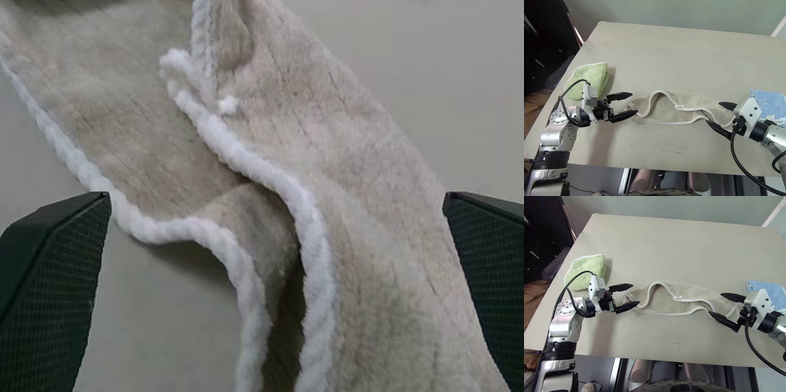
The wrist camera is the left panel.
**Question:** How far is the spot at pixel (91,187) from me, looking through this camera? Report lengths in mm.
**Answer:** 203 millimetres

**Question:** Range to the spot at pixel (19,342)? Report lengths in mm.
**Answer:** 62 millimetres

**Question:** How do the spot at pixel (54,319) and the spot at pixel (230,34) compare, which is closer to the camera?
**Answer:** the spot at pixel (54,319)

